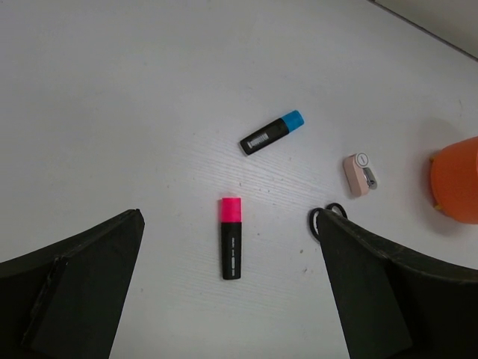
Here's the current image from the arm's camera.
**Check whether the width of the pink-and-black highlighter is under 10 millimeters.**
No

**How long is the pink-and-black highlighter in reality? Use mm.**
Estimated 103 millimeters.

**Estimate the true distance between the blue-capped black marker @ [289, 123] and the pink-and-black highlighter @ [231, 211]. Use mm.**
My estimate is 157 millimeters.

**What depth does the camera see the blue-capped black marker at? Use mm.**
I'd say 428 millimeters.

**Find the depth of the pink-and-black highlighter. Use mm.**
Around 378 millimeters.

